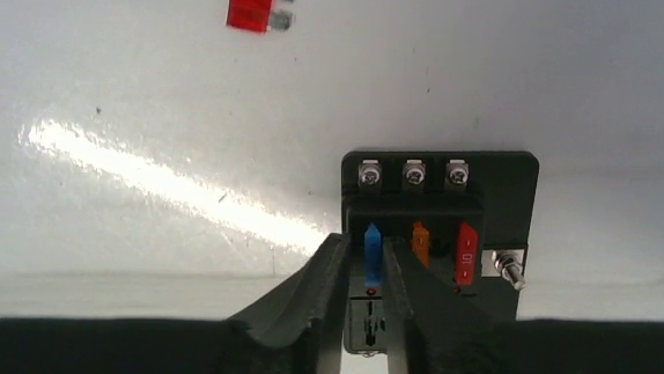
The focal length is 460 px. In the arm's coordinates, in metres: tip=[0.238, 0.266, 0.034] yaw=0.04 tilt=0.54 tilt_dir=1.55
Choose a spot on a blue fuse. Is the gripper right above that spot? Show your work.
Blue fuse: pixel (374, 241)
Going straight down, the gripper lands at: (356, 244)
Gap right in the picture ≈ 0.006 m
Gap up in the picture ≈ 0.003 m
Picture right, in the arm's axes = (cos(yaw), sin(yaw)) = (cos(0.04), sin(0.04)) = (0.999, 0.040)
Picture up, in the arm's axes = (-sin(yaw), cos(yaw)) = (-0.040, 0.999)
Move = gap right · picture right + gap up · picture up = 0.006 · (0.999, 0.040) + 0.003 · (-0.040, 0.999) = (0.006, 0.003) m
Target = tip + move = (0.238, 0.266) + (0.006, 0.003) = (0.244, 0.269) m
Length of the move = √(0.006² + 0.003²) = 0.007 m
Lined up (within 0.02 m)? 0.007 < 0.02, so yes
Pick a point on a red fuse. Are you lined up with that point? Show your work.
Red fuse: pixel (466, 235)
Going straight down, the gripper lands at: (356, 244)
Gap right in the picture ≈ 0.037 m
Gap up in the picture ≈ 0.002 m
Picture right, in the arm's axes = (cos(yaw), sin(yaw)) = (cos(0.04), sin(0.04)) = (0.999, 0.040)
Picture up, in the arm's axes = (-sin(yaw), cos(yaw)) = (-0.040, 0.999)
Move = gap right · picture right + gap up · picture up = 0.037 · (0.999, 0.040) + 0.002 · (-0.040, 0.999) = (0.037, 0.003) m
Target = tip + move = (0.238, 0.266) + (0.037, 0.003) = (0.275, 0.269) m
Length of the move = √(0.037² + 0.003²) = 0.037 m
Lined up (within 0.02 m)? 0.037 ≥ 0.02, so no
